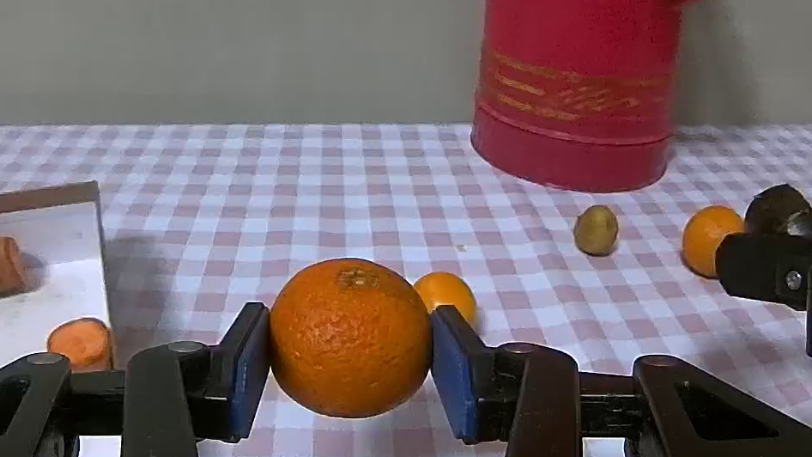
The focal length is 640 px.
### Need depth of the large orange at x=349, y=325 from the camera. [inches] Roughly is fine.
5

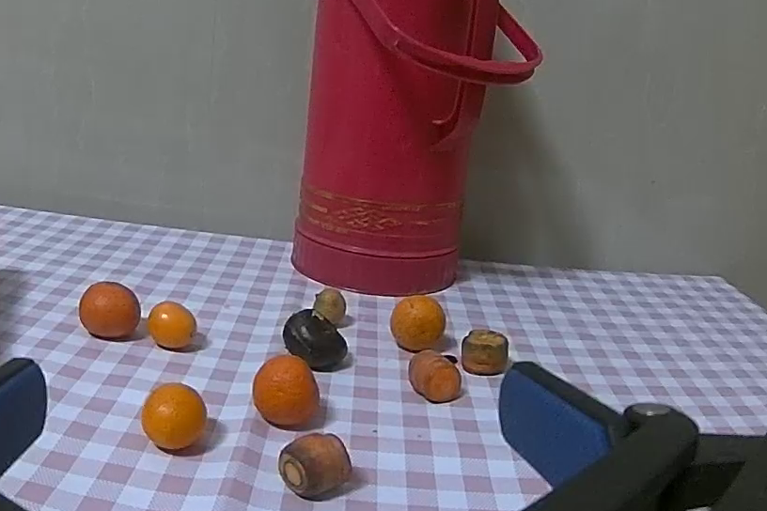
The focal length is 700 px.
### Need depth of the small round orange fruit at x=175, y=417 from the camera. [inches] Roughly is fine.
13

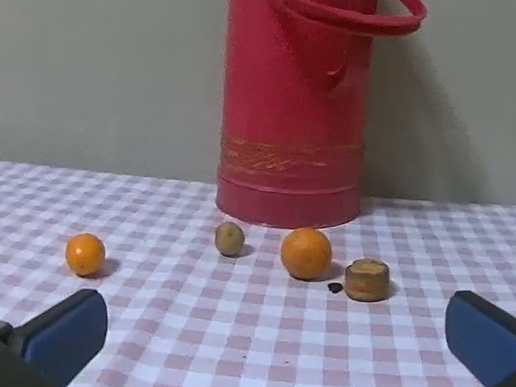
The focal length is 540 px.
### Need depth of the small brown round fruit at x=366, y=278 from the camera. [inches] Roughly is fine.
15

